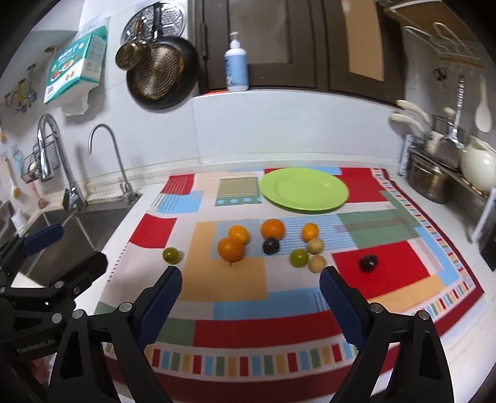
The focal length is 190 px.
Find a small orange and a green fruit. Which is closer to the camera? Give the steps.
Small orange: pixel (272, 228), depth ≈ 30.7 cm
Green fruit: pixel (298, 258), depth ≈ 26.5 cm
Compare the depths: 26.5 < 30.7
Closer: green fruit
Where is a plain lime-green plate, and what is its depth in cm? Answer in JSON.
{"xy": [307, 189], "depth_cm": 45.7}
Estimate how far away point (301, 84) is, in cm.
47.0
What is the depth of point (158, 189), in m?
0.52
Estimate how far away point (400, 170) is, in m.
0.53
